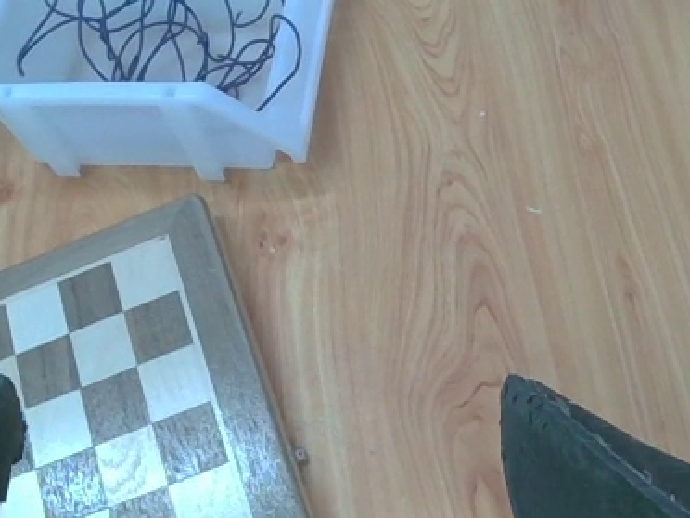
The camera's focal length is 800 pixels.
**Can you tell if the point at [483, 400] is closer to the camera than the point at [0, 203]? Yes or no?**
yes

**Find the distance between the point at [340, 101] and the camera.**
approximately 459 mm

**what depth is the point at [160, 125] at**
approximately 408 mm

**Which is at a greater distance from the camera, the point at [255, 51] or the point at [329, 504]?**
the point at [255, 51]

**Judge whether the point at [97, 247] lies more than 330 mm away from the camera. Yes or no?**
yes

